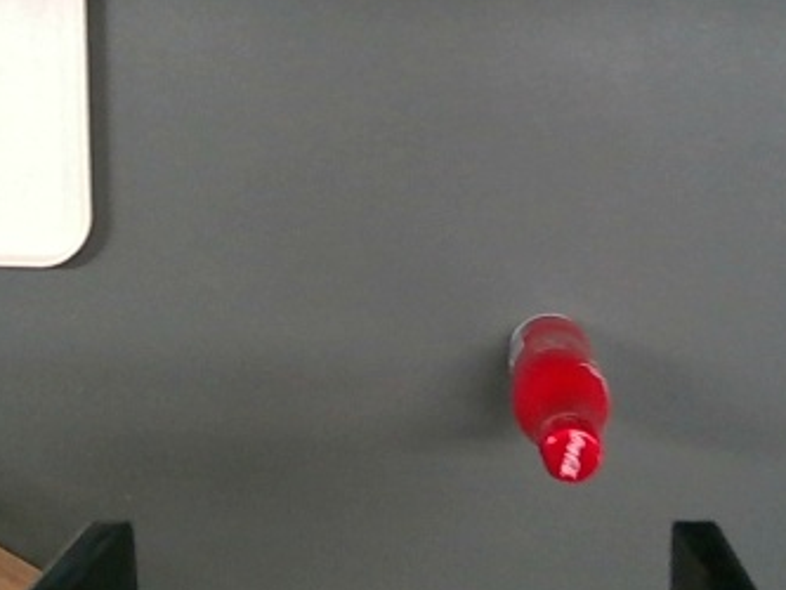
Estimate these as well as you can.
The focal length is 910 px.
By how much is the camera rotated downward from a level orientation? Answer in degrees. 78°
